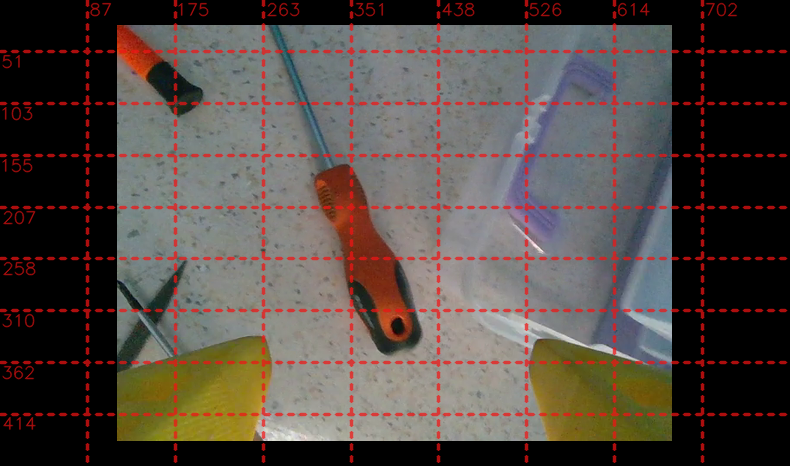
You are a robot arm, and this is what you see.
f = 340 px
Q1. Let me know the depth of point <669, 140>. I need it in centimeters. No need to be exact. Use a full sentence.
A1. The picture puts point <669, 140> at a depth of 28 centimeters.

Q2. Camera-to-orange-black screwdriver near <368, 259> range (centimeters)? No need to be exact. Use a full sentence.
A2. From where the picture was taken, the orange-black screwdriver near <368, 259> is about 17 centimeters away.

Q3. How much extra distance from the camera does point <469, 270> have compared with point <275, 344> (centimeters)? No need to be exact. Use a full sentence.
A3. In this image, point <469, 270> is behind point <275, 344> by roughly 4 centimeters.

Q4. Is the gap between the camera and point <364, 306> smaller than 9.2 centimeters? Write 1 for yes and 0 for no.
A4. 0

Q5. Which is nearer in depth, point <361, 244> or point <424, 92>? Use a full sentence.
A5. Of point <361, 244> and point <424, 92>, the shallower in depth is point <361, 244>.

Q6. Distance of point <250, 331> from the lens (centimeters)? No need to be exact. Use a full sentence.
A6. The camera's distance to point <250, 331> comes out to 17 centimeters.

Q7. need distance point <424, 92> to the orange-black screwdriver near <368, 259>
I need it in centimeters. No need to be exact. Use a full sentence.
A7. Point <424, 92> and the orange-black screwdriver near <368, 259> sit about 10 centimeters from each other.

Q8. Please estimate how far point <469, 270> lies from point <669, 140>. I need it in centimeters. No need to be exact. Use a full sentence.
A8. Point <669, 140> lies at a distance from point <469, 270> of about 22 centimeters.

